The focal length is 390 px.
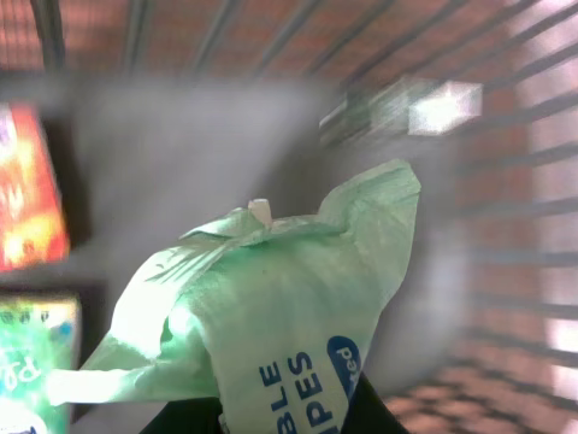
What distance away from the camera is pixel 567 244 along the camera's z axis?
263 mm

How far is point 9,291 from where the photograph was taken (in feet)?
0.65

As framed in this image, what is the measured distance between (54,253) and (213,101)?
0.13 metres

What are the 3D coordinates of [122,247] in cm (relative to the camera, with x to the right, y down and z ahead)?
(-9.9, 1.8, 22.7)

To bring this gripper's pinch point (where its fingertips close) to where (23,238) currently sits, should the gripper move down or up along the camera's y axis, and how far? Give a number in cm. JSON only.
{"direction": "up", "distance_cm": 2.4}

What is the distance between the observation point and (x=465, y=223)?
1.063ft

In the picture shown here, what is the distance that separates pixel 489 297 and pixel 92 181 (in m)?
0.29

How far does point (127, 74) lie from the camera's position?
0.22 meters

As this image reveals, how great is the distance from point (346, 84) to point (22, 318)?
0.789 ft

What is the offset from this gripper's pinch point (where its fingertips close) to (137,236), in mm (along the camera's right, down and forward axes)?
(-85, -22, 136)

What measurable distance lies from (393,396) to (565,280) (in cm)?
14.1

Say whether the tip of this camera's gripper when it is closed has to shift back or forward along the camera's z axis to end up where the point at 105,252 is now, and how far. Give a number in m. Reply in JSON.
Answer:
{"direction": "forward", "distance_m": 0.127}

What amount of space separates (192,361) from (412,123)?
0.743ft

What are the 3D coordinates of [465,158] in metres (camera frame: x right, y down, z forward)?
(0.140, -0.046, 0.319)

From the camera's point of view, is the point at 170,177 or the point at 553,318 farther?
the point at 553,318

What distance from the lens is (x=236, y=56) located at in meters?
0.22

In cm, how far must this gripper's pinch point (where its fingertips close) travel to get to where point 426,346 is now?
26.4

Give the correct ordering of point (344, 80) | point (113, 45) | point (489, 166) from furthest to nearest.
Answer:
point (489, 166), point (344, 80), point (113, 45)

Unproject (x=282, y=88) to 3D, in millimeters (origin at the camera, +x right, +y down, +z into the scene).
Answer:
(-5, -88, 268)

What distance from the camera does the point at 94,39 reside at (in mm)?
180

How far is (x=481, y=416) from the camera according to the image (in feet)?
0.87

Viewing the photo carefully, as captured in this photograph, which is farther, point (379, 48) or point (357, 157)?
point (357, 157)

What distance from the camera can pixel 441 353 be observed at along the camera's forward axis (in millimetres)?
322

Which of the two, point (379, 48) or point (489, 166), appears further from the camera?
point (489, 166)

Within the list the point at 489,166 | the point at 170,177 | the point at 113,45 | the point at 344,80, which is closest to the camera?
the point at 113,45

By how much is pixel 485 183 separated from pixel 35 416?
0.32m

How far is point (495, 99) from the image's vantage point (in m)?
0.29
